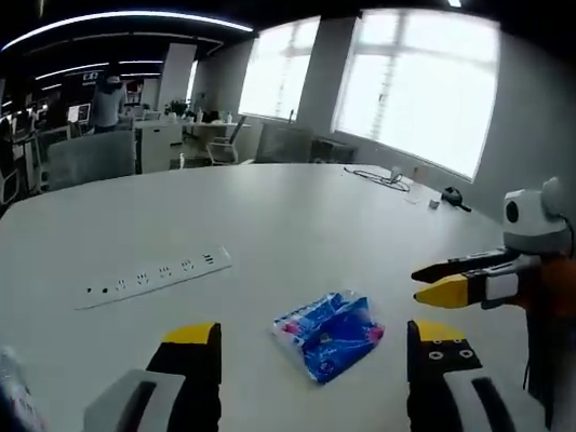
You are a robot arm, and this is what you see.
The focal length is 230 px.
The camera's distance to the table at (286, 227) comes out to 0.54 m.
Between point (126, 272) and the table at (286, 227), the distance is 0.36 m.
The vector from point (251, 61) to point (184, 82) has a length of 1.99 m.
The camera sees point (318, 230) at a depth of 0.55 m.
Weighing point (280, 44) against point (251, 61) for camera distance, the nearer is point (280, 44).
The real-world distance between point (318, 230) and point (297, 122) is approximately 2.81 m.
